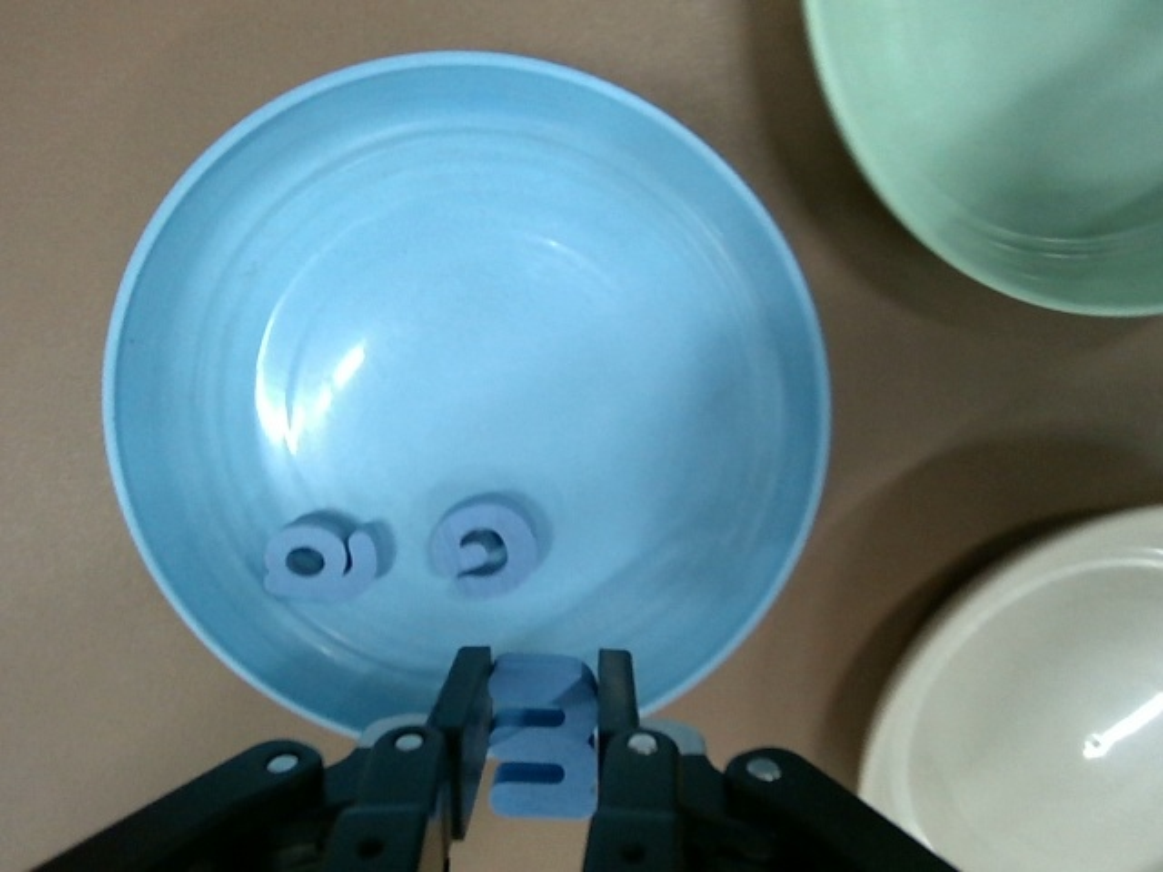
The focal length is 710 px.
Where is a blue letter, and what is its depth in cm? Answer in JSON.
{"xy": [544, 736], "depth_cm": 14.2}
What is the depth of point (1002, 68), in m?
0.200
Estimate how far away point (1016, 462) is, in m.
0.234
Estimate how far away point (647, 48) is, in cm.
19.7
